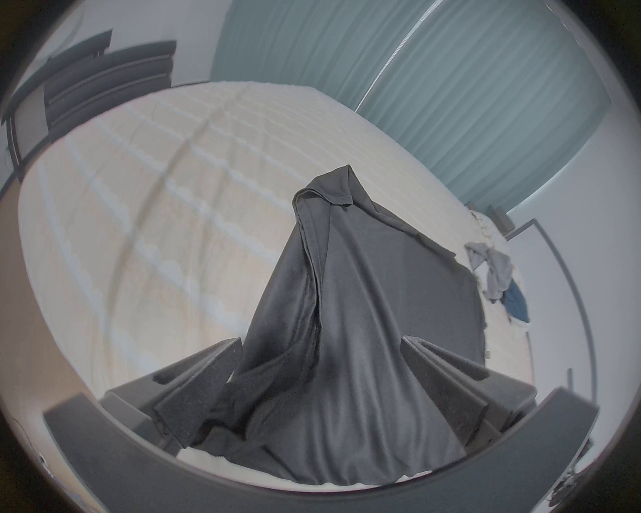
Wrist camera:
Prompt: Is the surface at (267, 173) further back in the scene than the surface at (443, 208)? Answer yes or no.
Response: No.

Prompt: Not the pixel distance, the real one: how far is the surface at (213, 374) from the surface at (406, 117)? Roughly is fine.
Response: 1644 mm.

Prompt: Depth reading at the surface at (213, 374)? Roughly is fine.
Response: 61 mm.

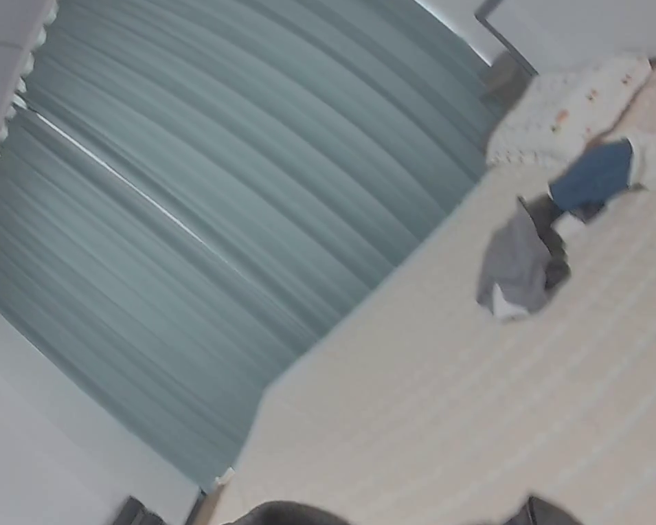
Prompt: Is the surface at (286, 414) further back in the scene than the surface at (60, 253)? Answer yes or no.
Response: No.

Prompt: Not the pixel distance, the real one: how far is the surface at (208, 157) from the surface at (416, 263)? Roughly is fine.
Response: 1189 mm.

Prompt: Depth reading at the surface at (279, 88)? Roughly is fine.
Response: 1797 mm.

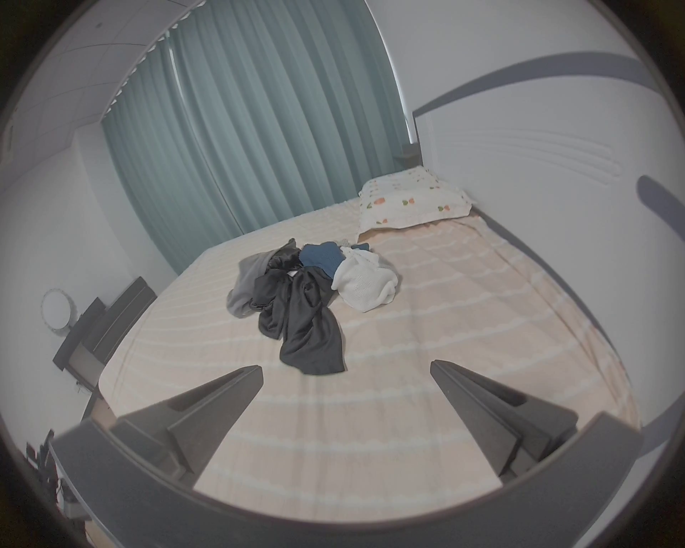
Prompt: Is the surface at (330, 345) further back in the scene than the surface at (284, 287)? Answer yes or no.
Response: No.

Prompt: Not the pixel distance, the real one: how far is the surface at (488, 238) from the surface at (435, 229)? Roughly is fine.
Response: 179 mm.

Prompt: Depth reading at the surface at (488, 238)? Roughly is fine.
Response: 441 mm.

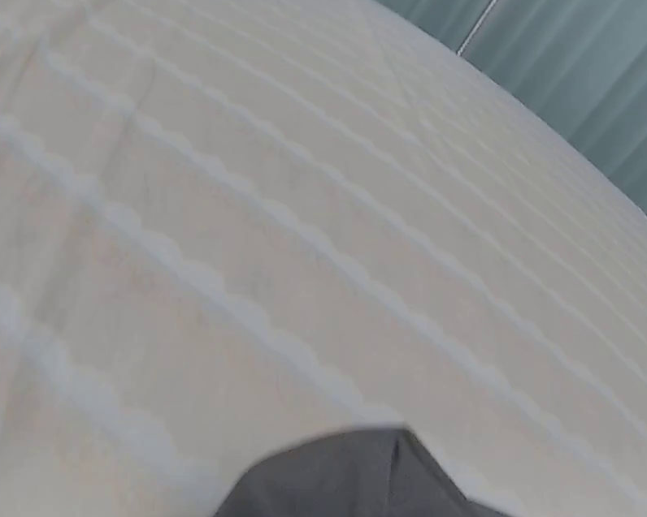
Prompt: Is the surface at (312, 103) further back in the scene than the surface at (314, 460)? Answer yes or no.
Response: Yes.

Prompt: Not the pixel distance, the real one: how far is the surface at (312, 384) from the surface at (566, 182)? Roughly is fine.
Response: 654 mm.

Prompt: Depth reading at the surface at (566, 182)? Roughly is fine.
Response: 655 mm.

